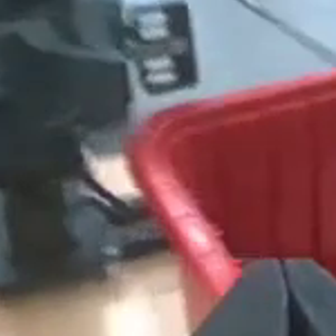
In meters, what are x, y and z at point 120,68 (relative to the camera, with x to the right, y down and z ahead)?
(-0.023, -0.050, 0.372)

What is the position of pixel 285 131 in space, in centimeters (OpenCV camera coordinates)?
(7.9, -2.4, 48.2)

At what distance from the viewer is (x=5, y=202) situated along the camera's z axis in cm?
62.0

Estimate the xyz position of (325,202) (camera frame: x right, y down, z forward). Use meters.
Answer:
(0.113, 0.025, 0.515)

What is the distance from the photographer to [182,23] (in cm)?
47.7

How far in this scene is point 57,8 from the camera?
1.498 ft

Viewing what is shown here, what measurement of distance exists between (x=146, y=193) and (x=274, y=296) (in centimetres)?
30.0

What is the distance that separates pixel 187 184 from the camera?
0.469 metres

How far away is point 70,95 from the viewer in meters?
0.404

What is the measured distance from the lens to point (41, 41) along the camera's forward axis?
410 mm

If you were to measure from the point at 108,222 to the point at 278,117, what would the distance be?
0.817 ft

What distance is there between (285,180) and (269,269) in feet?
1.346

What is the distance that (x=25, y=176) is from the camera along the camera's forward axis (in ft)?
1.980

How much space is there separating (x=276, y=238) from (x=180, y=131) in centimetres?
11.9

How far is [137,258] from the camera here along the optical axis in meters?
0.675

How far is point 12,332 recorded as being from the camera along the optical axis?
0.597 metres
